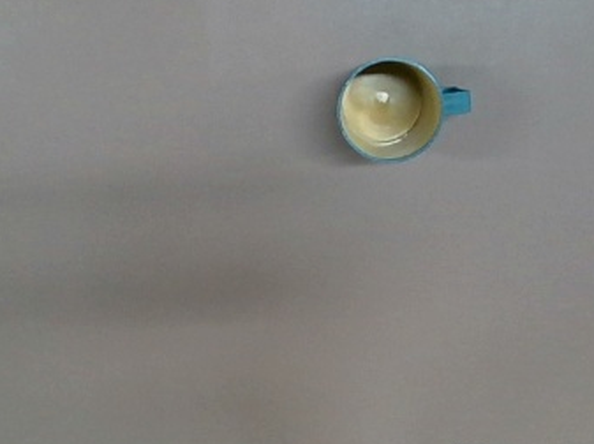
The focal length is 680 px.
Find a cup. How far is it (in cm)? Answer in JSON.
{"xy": [392, 108], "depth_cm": 61.0}
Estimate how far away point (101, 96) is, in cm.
63.4
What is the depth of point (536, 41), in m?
0.60
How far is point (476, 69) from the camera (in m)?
0.61
